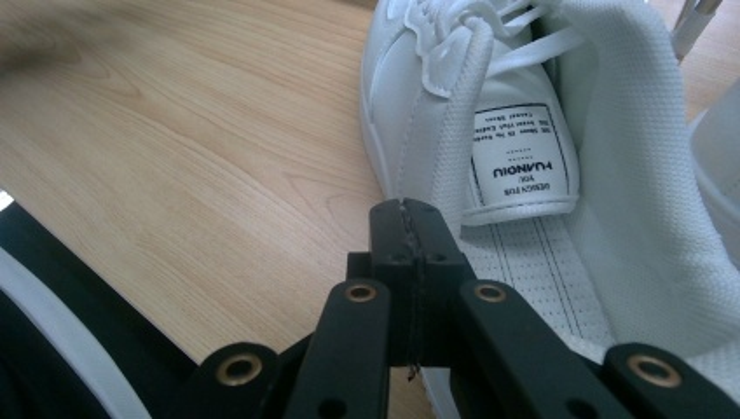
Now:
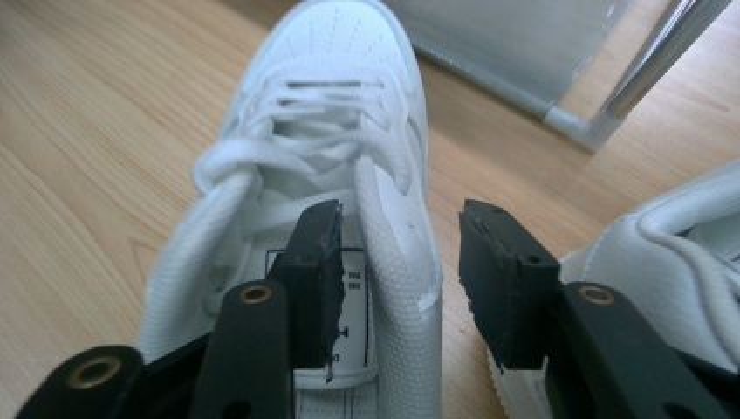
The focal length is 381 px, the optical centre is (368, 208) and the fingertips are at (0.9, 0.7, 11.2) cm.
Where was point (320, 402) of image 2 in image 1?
[518, 249]
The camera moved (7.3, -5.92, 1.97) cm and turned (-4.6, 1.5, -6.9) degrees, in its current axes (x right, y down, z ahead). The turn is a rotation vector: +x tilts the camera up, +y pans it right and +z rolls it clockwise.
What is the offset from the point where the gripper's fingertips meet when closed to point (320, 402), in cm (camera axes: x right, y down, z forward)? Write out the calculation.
Match in image 1: (518, 249)
Lens distortion: small
With the camera's turn undone = (518, 249) rotated by (4.6, -1.5, 6.9) degrees = (502, 235)
Parallax in x = 502 - 320 = 182 px
Pixels from centre = 502 - 368 = 134 px
Depth = (focal length * move right - pixels from centre * move ahead) / parallax = (381 * 7.3 - 134 * 1.97) / 182 = (2781.3 - 263.98) / 182 = 2517.32 / 182 = 13.8 cm
Right of the camera = (x - centre x) * depth / focal length = (320 - 368) * 13.8 / 381 = -1.7 cm
Down from the camera = (y - centre y) * depth / focal length = (402 - 208) * 13.8 / 381 = 7.0 cm
From the fingertips = (right, down, depth) - fingertips = (-1.7, 7.0, 13.8) - (0.9, 0.7, 11.2) = (-2.6, 6.3, 2.6) cm
If I closed now, would that point be between the fingertips? no
